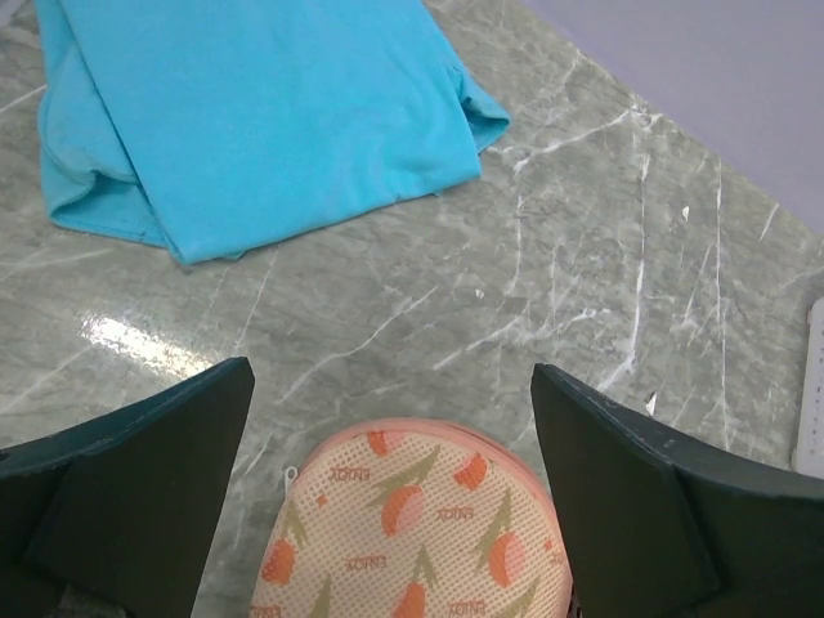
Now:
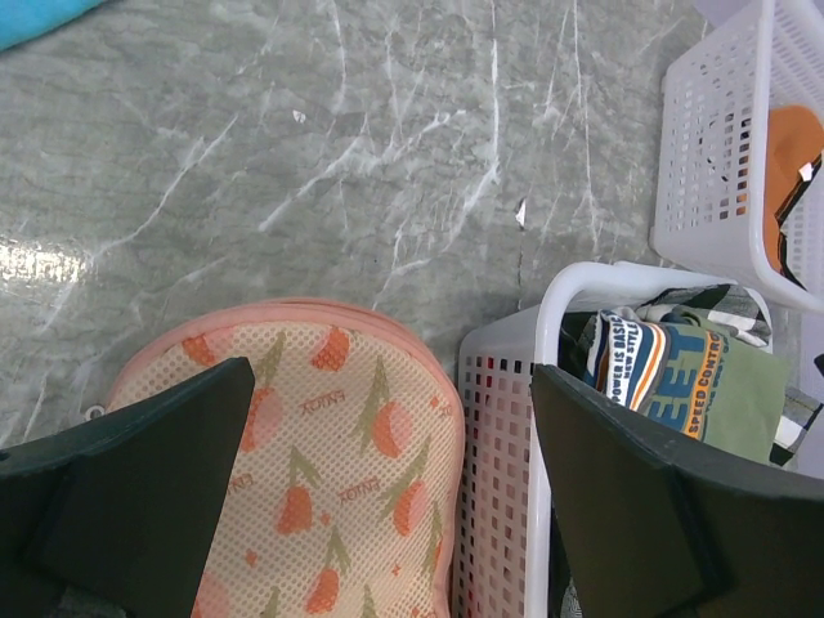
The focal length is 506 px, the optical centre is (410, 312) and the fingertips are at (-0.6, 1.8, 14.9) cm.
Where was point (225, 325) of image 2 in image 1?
[400, 429]
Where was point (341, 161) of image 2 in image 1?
[504, 331]
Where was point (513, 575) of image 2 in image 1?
out of view
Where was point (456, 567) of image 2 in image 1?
out of view
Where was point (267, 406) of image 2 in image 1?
[412, 502]
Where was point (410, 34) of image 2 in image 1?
[572, 248]
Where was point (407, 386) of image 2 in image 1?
[526, 523]
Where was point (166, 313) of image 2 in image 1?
[356, 413]
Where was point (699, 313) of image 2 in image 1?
out of view
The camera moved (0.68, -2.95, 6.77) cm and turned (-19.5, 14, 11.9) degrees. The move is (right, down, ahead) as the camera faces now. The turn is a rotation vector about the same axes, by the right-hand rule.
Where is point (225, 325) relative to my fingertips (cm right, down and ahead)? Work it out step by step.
Match in image 1: (400, 429)
Lens distortion: small
Without the rotation = (400, 429) rotated by (19.5, -14, -11.9) degrees = (281, 269)
Parallax in x = 281 - 225 = 56 px
Pixels from centre = 281 - 410 = -129 px
Depth = (focal length * move right - pixels from centre * move ahead) / parallax = (506 * 0.68 - (-129) * 6.77) / 56 = (344.08 - (-873.33)) / 56 = 1217.41 / 56 = 21.7 cm
Right of the camera = (x - centre x) * depth / focal length = (225 - 410) * 21.7 / 506 = -7.9 cm
Down from the camera = (y - centre y) * depth / focal length = (325 - 312) * 21.7 / 506 = 0.6 cm
From the fingertips = (right, down, depth) - fingertips = (-7.9, 0.6, 21.7) - (-0.6, 1.8, 14.9) = (-7.3, -1.2, 6.8) cm
Between the fingers? no
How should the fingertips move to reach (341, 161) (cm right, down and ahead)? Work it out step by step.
Match in image 1: (504, 331)
Lens distortion: small
Without the rotation = (504, 331) rotated by (19.5, -14, -11.9) degrees = (364, 148)
Parallax in x = 364 - 341 = 23 px
Pixels from centre = 364 - 410 = -46 px
Depth = (focal length * move right - pixels from centre * move ahead) / parallax = (506 * 0.68 - (-46) * 6.77) / 23 = (344.08 - (-311.42)) / 23 = 655.5 / 23 = 28.5 cm
Right of the camera = (x - centre x) * depth / focal length = (341 - 410) * 28.5 / 506 = -3.9 cm
Down from the camera = (y - centre y) * depth / focal length = (161 - 312) * 28.5 / 506 = -8.5 cm
From the fingertips = (right, down, depth) - fingertips = (-3.9, -8.5, 28.5) - (-0.6, 1.8, 14.9) = (-3.3, -10.3, 13.6) cm
Between the fingers? no
